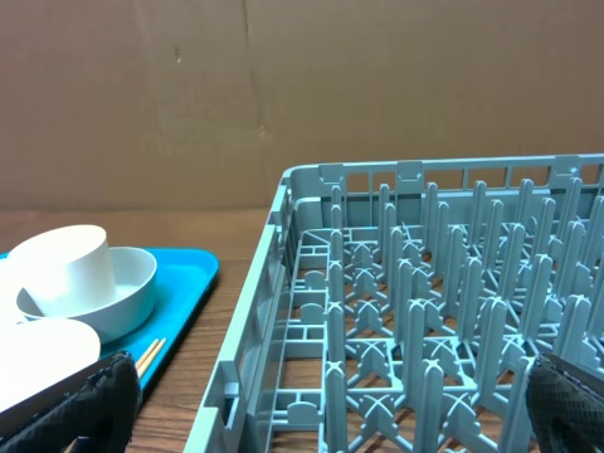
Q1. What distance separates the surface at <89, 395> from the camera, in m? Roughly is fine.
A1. 0.08 m

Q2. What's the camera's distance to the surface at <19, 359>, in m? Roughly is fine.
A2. 0.34 m

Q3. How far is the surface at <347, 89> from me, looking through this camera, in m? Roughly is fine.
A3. 0.56 m

